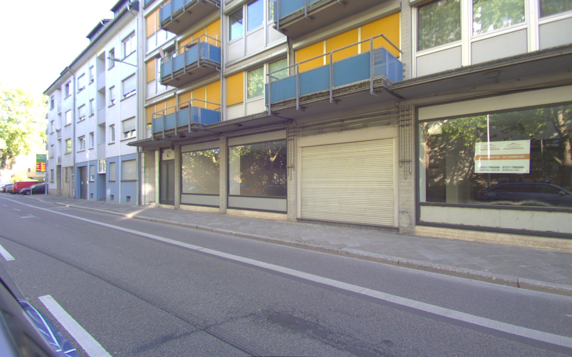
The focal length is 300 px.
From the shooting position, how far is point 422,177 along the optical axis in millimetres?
7961

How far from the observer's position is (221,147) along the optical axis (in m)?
13.2

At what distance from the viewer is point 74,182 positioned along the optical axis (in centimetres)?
2883

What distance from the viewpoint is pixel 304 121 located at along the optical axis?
10.2 metres

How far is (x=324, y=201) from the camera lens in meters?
9.74

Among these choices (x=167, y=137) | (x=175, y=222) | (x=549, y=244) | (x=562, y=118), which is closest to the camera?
(x=549, y=244)

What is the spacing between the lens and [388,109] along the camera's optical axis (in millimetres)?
8319

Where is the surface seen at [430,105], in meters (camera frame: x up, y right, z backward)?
(1.79, 3.81, -7.60)

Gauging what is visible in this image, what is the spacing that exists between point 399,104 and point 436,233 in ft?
11.2

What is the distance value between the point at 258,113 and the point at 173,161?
25.9 feet

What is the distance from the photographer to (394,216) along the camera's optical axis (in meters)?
8.20

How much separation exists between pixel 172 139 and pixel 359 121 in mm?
9762

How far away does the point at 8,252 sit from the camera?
6735 millimetres

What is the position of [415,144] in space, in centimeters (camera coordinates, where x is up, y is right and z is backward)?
(85, 351, -781)

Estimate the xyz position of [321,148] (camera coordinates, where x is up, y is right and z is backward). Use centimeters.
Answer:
(95, 134, -984)

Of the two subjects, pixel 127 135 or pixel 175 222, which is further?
pixel 127 135

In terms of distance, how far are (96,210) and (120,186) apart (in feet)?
12.3

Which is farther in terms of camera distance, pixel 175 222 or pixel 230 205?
pixel 230 205

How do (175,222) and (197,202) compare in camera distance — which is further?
(197,202)

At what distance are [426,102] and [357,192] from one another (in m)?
3.01

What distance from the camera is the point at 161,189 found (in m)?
17.2

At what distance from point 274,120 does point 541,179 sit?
16229 millimetres

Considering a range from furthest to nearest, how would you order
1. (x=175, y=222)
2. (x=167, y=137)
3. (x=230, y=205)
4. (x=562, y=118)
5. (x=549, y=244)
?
(x=167, y=137) → (x=230, y=205) → (x=175, y=222) → (x=562, y=118) → (x=549, y=244)
